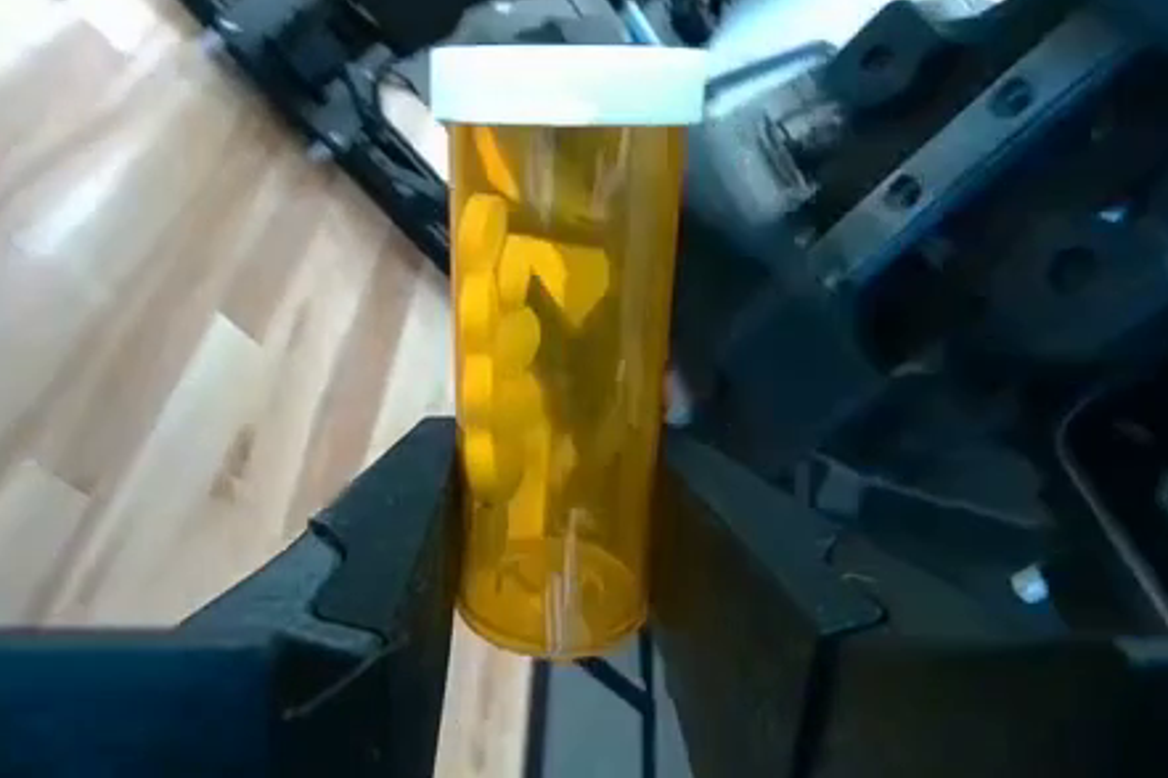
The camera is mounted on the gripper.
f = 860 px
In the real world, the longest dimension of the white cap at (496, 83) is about 1.1 in.
